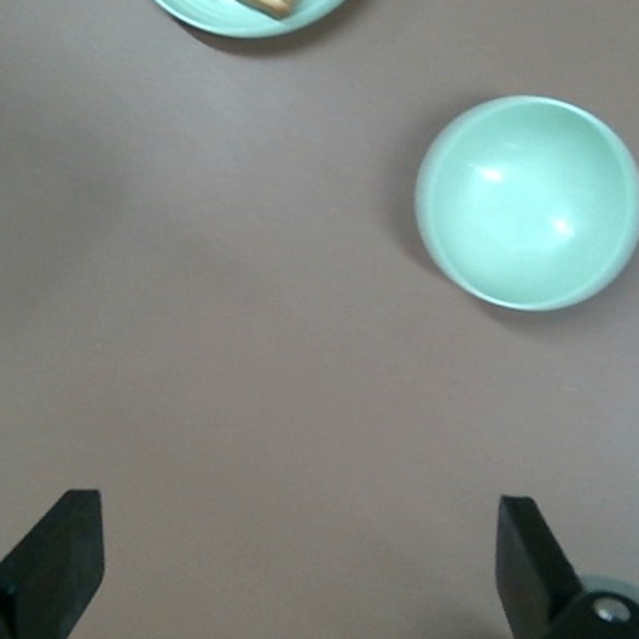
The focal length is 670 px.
[INFO] the green plate at (217, 18) relative offset (hand frame) (centimetres; use signs: + is right and up and forward): [-8.3, 22.4, 35.0]
[INFO] tool-frame planar TCP move to the pale green bowl at (529, 196) (centimetres; use signs: + is right and up): [13.9, 9.2]
[INFO] the pale green bowl at (529, 196) ahead of fingertips along the gripper's pointing direction (centimetres): 31.2
